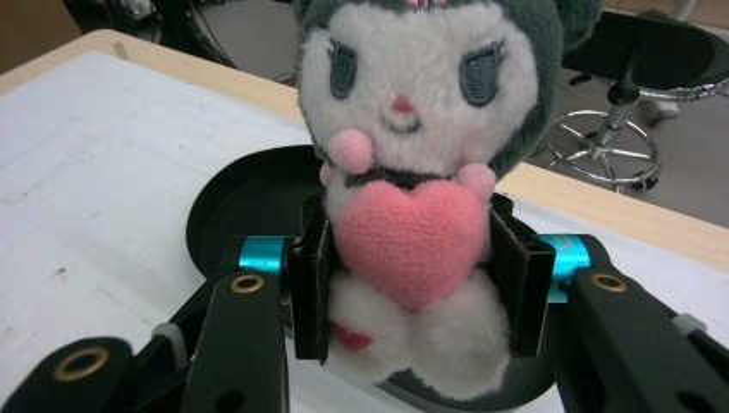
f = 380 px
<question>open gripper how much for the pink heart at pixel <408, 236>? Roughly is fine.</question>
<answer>1 inch.</answer>
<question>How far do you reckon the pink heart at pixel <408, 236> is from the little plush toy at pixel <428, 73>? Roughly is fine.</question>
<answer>1 inch.</answer>
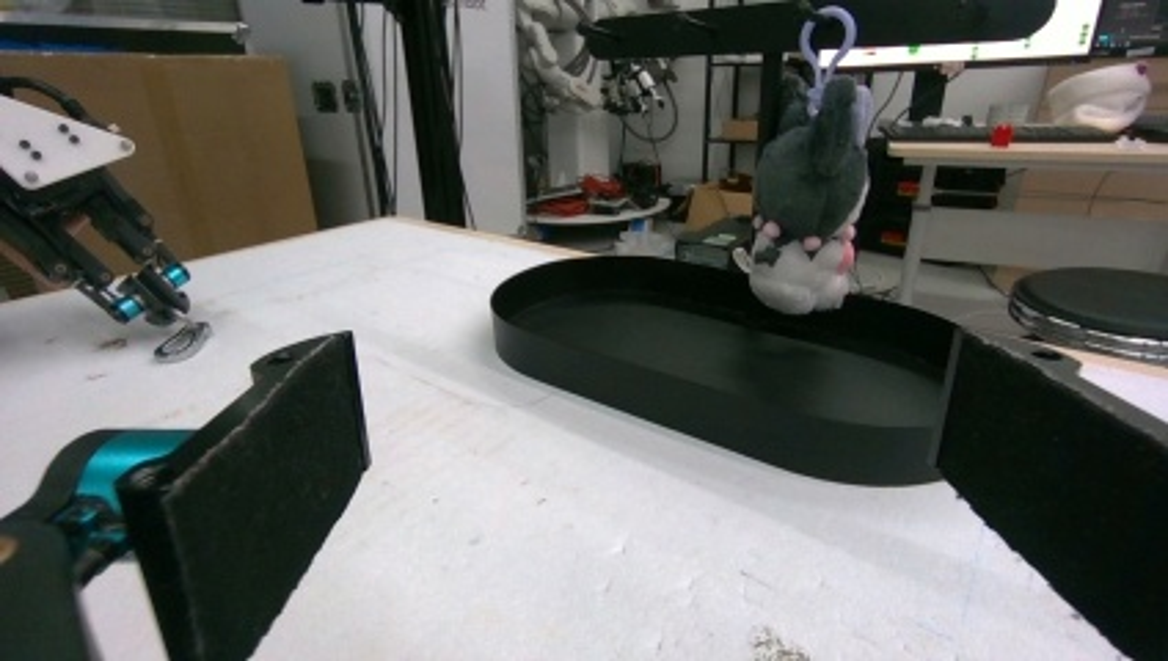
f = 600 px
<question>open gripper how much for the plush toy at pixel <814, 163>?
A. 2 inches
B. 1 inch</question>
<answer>A.</answer>
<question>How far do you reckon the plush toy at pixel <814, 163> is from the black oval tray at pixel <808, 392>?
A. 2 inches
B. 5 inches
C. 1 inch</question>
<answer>B.</answer>
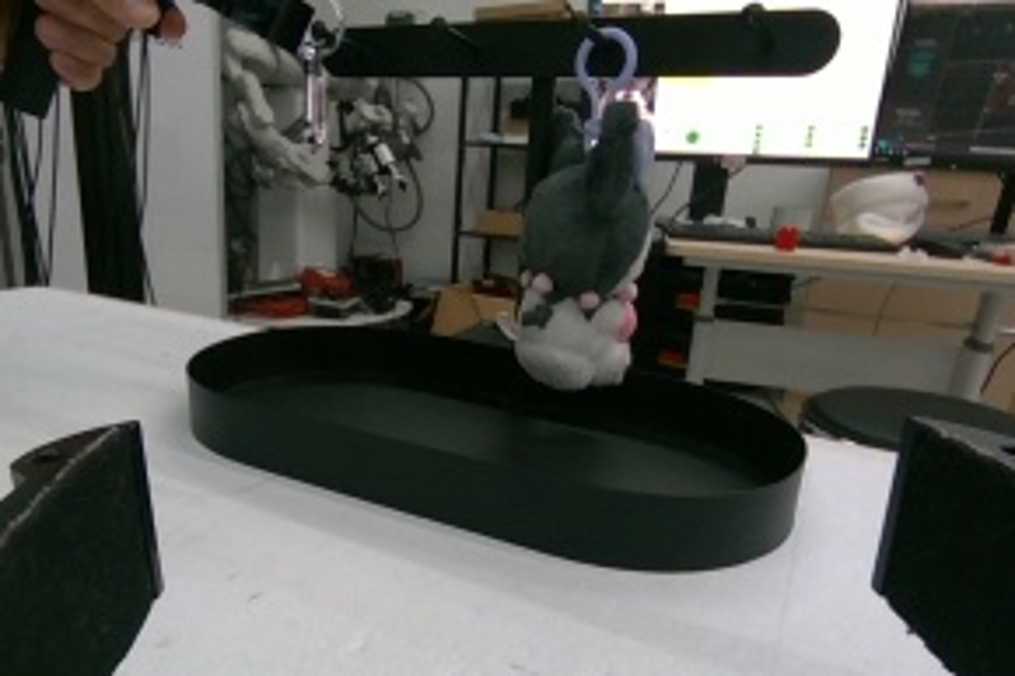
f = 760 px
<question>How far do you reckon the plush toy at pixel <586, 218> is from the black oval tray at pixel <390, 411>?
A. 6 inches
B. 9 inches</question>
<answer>A.</answer>
